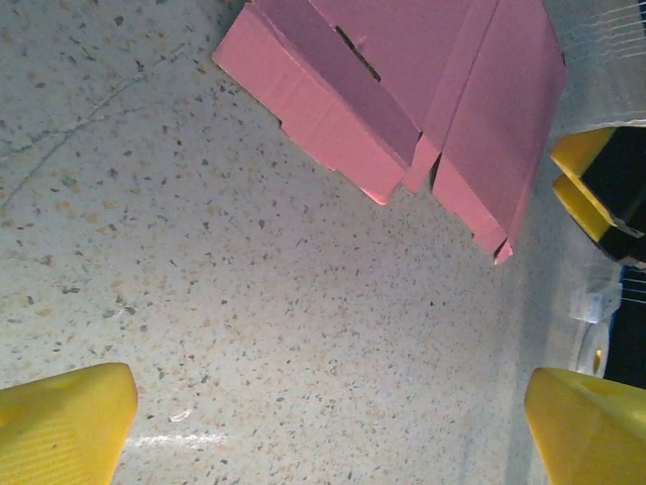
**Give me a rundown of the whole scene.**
A folded piece of pink cardboard, possibly a flattened box, lies on a pale speckled surface near the top of the view. Two yellow gripper fingers show at the lower left and lower right corners. Along the right edge there are some clear plastic items and a black and yellow object.

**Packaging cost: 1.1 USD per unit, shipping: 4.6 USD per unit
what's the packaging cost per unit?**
The packaging cost is 1.1 USD per unit.

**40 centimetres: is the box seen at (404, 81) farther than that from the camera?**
No.

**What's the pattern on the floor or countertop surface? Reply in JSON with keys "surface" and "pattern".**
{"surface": "pale grey", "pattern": "speckled"}

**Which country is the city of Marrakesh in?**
Morocco

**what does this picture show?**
It shows a gripper's view of a speckled surface with a piece of folded pink cardboard on it and some clear plastic and black-and-yellow items off to the right.

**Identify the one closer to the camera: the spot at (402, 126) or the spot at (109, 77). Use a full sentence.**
For the spot at (402, 126) versus the spot at (109, 77), closer to the camera is the spot at (109, 77).

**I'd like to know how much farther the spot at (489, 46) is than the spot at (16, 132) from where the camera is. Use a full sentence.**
Compared with the spot at (16, 132), the spot at (489, 46) is farther from the lens by 18.1 centimetres.

